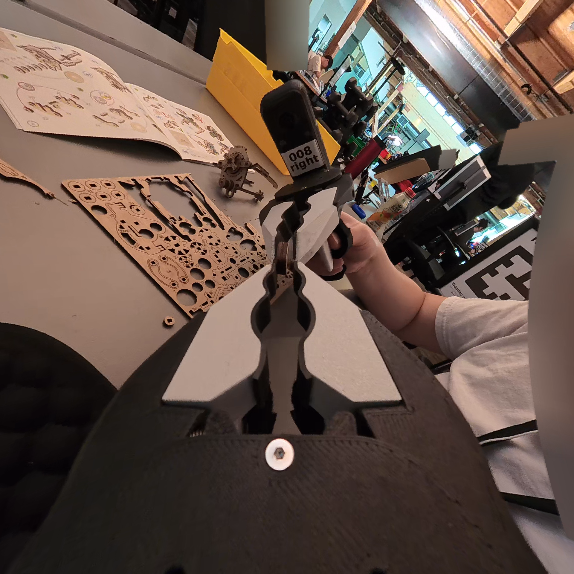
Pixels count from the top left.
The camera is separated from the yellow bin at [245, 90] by 497 mm.
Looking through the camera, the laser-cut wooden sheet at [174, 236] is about 224 mm away.
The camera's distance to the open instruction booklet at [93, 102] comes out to 245 mm.
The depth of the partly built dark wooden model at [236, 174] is 322 mm.
